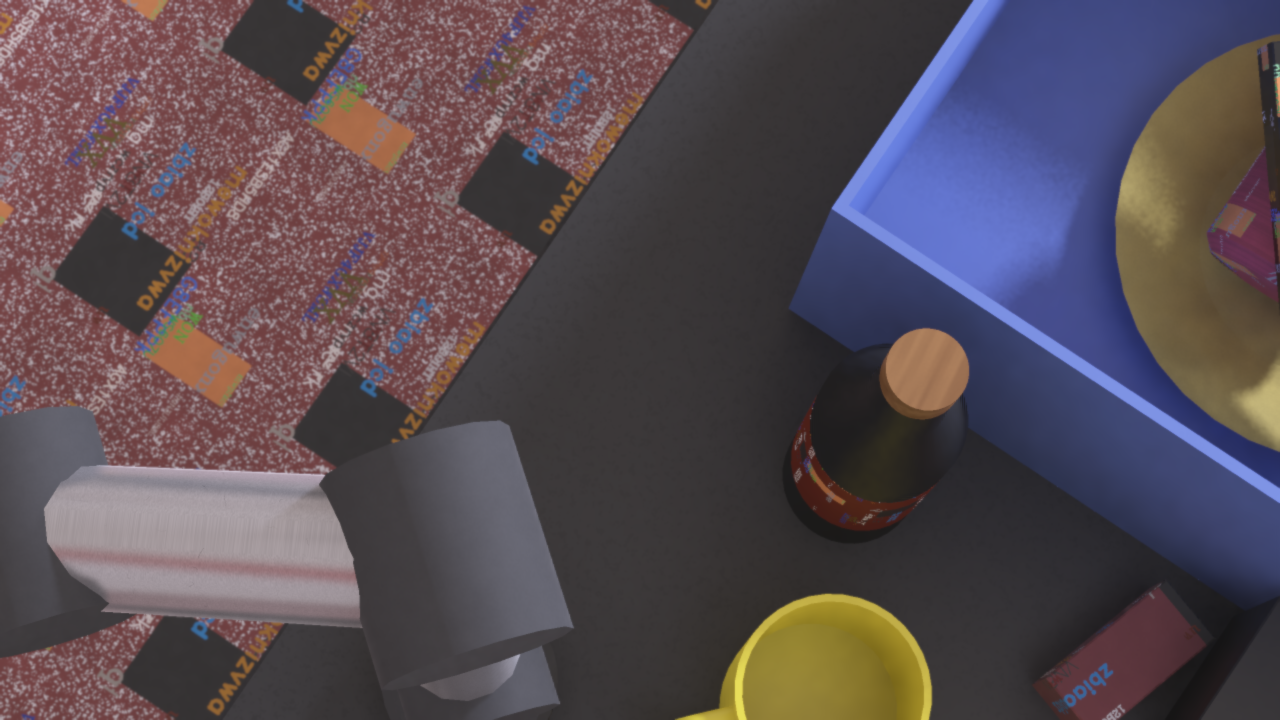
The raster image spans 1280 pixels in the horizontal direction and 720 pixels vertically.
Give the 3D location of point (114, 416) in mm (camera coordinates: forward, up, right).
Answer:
(2127, -45, -414)

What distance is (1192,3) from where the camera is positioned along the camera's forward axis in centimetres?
124.1

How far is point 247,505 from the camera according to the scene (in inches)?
30.24

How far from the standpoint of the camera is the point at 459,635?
734mm

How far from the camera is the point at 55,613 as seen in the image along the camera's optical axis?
0.779m

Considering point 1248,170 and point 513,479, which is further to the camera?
point 1248,170

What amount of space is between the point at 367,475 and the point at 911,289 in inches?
14.79

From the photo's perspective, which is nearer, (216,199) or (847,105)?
(847,105)

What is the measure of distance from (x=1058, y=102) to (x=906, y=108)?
200 mm

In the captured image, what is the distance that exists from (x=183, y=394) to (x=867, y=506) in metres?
1.142

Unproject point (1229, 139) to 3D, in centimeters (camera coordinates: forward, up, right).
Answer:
(122.0, 10.0, 26.6)

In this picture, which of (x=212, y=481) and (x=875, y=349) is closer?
(x=212, y=481)

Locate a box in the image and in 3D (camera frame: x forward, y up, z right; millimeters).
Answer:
[1126, 658], at (1146, -127, 207)

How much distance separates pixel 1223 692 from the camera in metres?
1.101

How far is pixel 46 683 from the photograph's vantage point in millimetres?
2082

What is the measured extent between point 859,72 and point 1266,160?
0.192m

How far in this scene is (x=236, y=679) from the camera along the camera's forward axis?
2089mm

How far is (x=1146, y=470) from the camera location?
1.091 meters
